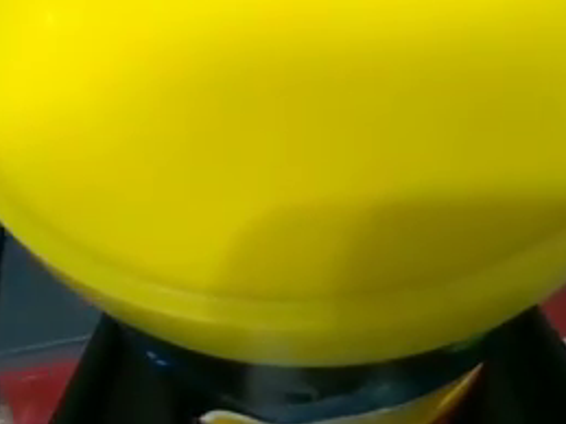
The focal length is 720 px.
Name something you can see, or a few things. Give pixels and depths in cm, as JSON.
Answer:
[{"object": "chip can", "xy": [324, 71], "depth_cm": 5.7}]

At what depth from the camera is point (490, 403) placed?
8.3 centimetres

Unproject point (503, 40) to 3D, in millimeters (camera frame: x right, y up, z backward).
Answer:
(17, 13, -58)

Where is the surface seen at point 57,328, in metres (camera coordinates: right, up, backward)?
(-0.116, -0.061, -0.358)

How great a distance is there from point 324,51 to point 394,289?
0.020m

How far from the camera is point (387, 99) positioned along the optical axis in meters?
0.056

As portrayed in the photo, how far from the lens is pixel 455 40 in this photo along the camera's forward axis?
58 mm

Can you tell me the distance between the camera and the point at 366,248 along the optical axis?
2.08 inches

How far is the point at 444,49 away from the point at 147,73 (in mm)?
24

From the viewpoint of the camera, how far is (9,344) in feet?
1.172

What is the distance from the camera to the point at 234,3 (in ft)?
0.193

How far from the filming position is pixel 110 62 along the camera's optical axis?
0.058 m

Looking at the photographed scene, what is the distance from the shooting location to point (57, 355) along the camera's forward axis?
345 millimetres

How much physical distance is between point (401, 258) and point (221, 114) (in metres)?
0.018
